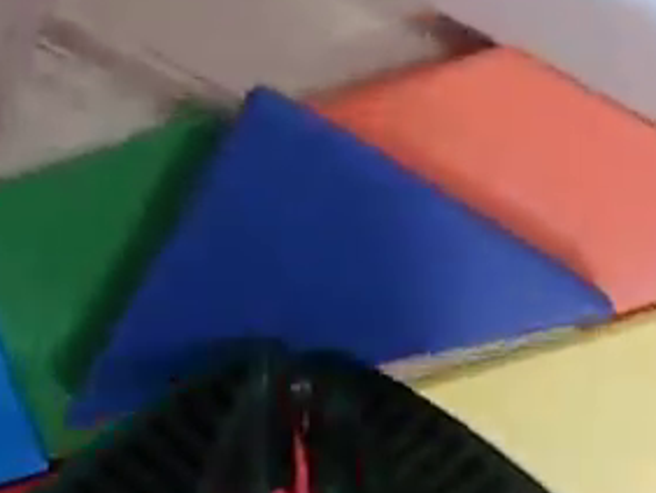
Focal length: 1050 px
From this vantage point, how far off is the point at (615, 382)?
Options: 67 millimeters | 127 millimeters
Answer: 127 millimeters
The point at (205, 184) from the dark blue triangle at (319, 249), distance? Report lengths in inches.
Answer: 0.6 inches
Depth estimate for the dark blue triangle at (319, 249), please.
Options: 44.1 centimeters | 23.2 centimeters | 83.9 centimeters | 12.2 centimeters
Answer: 12.2 centimeters
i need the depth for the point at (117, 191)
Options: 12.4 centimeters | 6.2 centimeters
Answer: 12.4 centimeters
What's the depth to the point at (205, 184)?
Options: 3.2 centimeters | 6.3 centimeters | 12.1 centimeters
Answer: 12.1 centimeters
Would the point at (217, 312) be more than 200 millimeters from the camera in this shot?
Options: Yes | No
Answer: No
